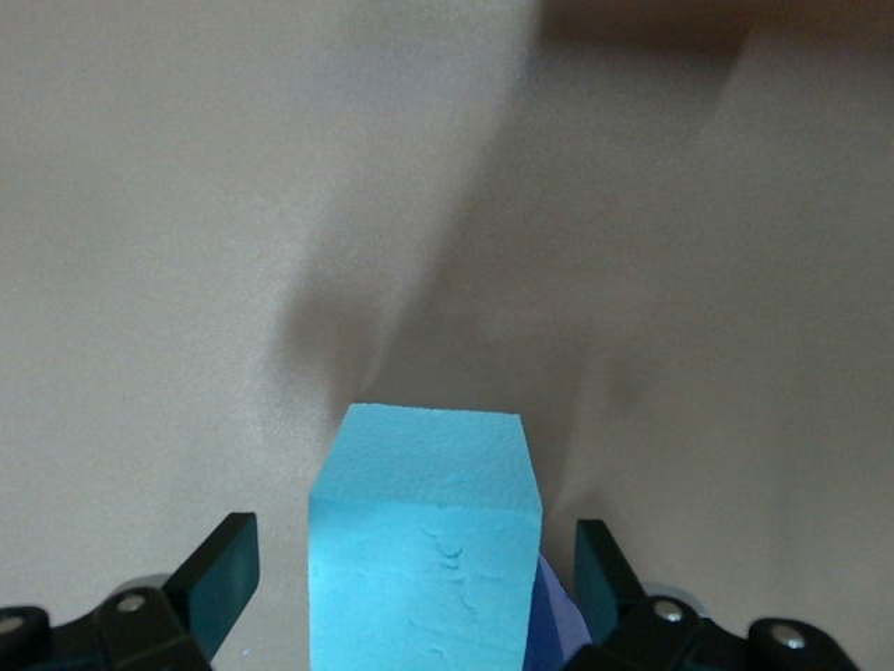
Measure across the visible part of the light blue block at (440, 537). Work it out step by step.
Real size ≈ 5.7 cm
Edge pixels: (310, 537), (539, 537)
Apparent size = 539 - 310 = 229 px
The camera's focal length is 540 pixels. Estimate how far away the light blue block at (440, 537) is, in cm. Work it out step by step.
Distance from the camera = focal length × real size / apparent size = 540 × 5.7 / 229 = 13.4 cm
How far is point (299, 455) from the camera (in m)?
0.193
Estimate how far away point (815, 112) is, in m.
0.162
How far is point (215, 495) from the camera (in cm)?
19.8
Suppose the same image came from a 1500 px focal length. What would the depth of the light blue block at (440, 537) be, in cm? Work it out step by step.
Distance from the camera = focal length × real size / apparent size = 1500 × 5.7 / 229 = 37.3 cm
